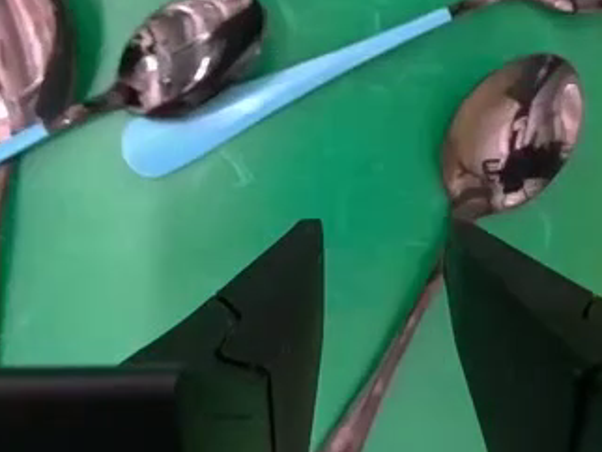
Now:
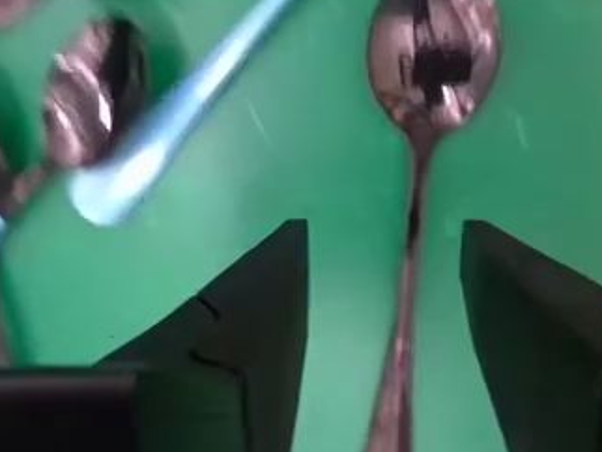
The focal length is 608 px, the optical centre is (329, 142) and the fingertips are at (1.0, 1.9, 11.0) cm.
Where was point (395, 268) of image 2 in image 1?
[396, 319]
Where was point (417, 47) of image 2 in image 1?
[511, 134]
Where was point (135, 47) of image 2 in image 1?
[264, 26]
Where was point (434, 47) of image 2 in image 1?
[523, 140]
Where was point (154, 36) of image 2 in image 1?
[270, 22]
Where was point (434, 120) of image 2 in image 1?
[493, 202]
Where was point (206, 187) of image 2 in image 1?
[251, 175]
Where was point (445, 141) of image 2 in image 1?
[482, 220]
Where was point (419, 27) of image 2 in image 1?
[521, 117]
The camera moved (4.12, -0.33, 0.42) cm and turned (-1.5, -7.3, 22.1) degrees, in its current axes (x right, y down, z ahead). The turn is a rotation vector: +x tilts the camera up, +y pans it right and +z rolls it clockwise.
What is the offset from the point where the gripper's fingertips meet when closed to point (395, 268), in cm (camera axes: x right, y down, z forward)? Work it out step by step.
Same point in image 1: (396, 319)
Lens distortion: small
With the camera's turn undone = (396, 319) rotated by (1.5, 7.3, -22.1) degrees = (534, 253)
Shift in x = 534 - 395 = 139 px
Pixels from centre = 534 - 329 = 205 px
Depth = (focal length · move right - pixels from centre · move ahead) / shift = (608 · 4.12 - 205 · 0.42) / 139 = (2504.96 - 86.1) / 139 = 2418.86 / 139 = 17.4 cm
Right of the camera = (x - centre x) · depth / focal length = (395 - 329) · 17.4 / 608 = 1.9 cm
Down from the camera = (y - centre y) · depth / focal length = (268 - 142) · 17.4 / 608 = 3.6 cm
From the fingertips = (right, down, depth) - fingertips = (1.9, 3.6, 17.4) - (1.0, 1.9, 11.0) = (0.9, 1.7, 6.4) cm
Would closing now pinch that exact spot? no
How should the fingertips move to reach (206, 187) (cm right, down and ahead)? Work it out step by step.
Same point in image 1: (251, 175)
Lens distortion: small
With the camera's turn undone = (251, 175) rotated by (1.5, 7.3, -22.1) degrees = (342, 171)
Shift in x = 342 - 206 = 136 px
Pixels from centre = 342 - 329 = 13 px
Depth = (focal length · move right - pixels from centre · move ahead) / shift = (608 · 4.12 - 13 · 0.42) / 136 = (2504.96 - 5.46) / 136 = 2499.5 / 136 = 18.4 cm
Right of the camera = (x - centre x) · depth / focal length = (206 - 329) · 18.4 / 608 = -3.7 cm
Down from the camera = (y - centre y) · depth / focal length = (187 - 142) · 18.4 / 608 = 1.4 cm
From the fingertips = (right, down, depth) - fingertips = (-3.7, 1.4, 18.4) - (1.0, 1.9, 11.0) = (-4.7, -0.5, 7.4) cm
Would closing now pinch that exact spot? no
